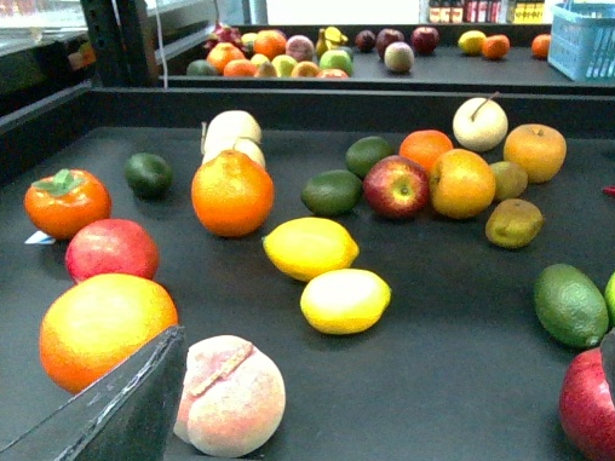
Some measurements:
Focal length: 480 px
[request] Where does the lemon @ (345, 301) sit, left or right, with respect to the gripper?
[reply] Left.
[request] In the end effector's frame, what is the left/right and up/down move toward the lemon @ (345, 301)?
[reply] Left: 0.014 meters, then down: 0.200 meters.
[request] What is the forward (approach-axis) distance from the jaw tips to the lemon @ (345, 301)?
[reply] 0.273 meters.
